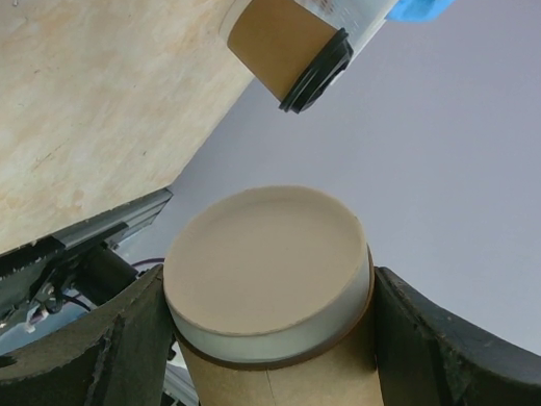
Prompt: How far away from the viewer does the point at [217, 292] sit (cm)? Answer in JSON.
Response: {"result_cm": 12.6}

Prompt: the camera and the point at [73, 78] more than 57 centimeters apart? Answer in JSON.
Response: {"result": false}

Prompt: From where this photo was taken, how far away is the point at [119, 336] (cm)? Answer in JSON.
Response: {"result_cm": 9.0}

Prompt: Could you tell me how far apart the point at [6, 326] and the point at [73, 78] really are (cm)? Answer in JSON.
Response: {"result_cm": 31.4}

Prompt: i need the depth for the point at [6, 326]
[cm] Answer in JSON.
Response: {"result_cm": 44.1}

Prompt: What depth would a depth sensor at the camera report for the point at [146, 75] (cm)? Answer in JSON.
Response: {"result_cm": 33.4}

